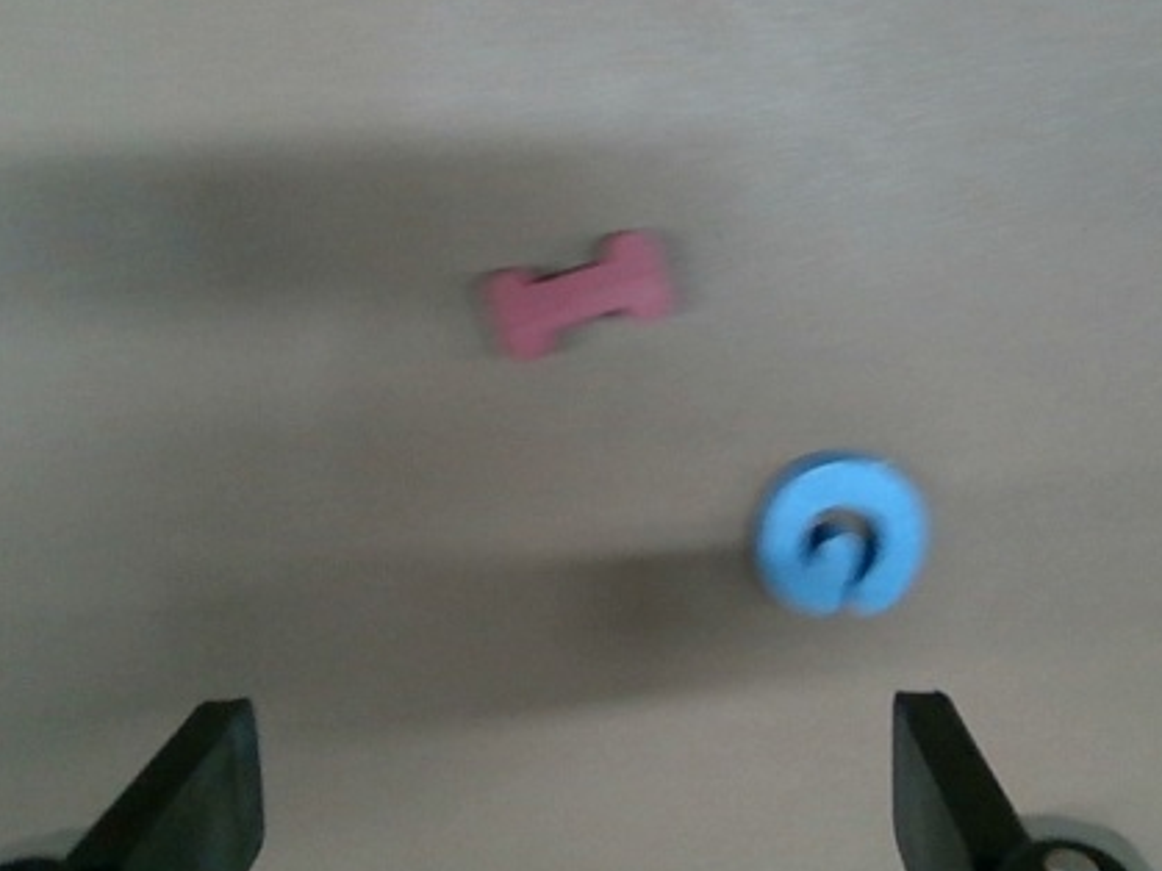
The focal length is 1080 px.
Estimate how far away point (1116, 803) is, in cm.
23.0
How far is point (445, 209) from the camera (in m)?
0.20
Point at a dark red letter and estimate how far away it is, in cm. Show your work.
Pixel: (578, 298)
Edge pixels: (488, 324), (670, 265)
Apparent size = √((670 − 488)² + (324 − 265)²) = 191 px
Actual size ≈ 3.6 cm
Depth = focal length × actual size ÷ apparent size = 1080 × 3.6 ÷ 191 = 20.4 cm
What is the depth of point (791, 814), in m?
0.22
